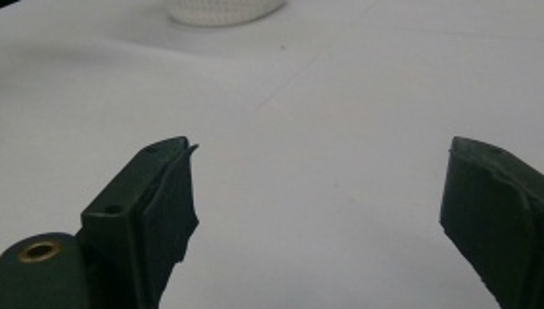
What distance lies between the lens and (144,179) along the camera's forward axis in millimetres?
80

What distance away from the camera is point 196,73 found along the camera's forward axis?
1.019ft

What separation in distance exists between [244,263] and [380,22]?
241 millimetres

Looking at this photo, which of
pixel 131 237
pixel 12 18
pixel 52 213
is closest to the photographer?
pixel 131 237

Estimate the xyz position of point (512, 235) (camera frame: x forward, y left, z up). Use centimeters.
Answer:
(7.4, -4.4, -1.5)

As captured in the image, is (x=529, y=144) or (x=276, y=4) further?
(x=276, y=4)

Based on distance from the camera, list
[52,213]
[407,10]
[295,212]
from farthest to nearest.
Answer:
[407,10]
[52,213]
[295,212]

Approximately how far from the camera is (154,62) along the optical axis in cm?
34.1

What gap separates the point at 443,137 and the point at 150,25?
314 mm

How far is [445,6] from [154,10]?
0.295 m

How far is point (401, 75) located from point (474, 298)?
0.512ft

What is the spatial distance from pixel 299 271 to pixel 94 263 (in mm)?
102

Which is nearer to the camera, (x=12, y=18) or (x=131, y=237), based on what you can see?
(x=131, y=237)

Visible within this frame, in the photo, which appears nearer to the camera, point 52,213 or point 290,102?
point 52,213

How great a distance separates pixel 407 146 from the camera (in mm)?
206

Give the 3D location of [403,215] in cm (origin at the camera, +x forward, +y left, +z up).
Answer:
(17.3, -5.5, -2.6)

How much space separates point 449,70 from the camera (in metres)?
0.255

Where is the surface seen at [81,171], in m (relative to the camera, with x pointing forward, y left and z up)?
(0.237, 0.107, -0.010)

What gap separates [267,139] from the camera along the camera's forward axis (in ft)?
0.757

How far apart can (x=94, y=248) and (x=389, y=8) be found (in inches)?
13.22

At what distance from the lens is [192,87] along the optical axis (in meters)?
0.295

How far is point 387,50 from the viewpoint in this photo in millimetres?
289

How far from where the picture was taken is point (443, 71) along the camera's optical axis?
0.837 feet
